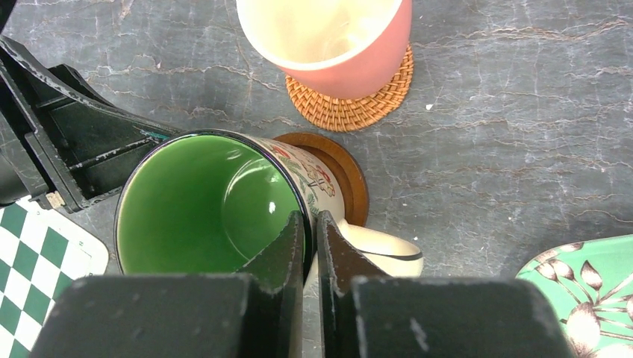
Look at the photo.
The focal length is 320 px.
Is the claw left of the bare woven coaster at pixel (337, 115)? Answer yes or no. Yes
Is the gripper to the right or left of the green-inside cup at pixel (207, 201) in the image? Right
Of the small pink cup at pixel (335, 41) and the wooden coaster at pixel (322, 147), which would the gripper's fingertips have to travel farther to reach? The small pink cup
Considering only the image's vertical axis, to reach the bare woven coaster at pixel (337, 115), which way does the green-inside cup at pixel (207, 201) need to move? Up
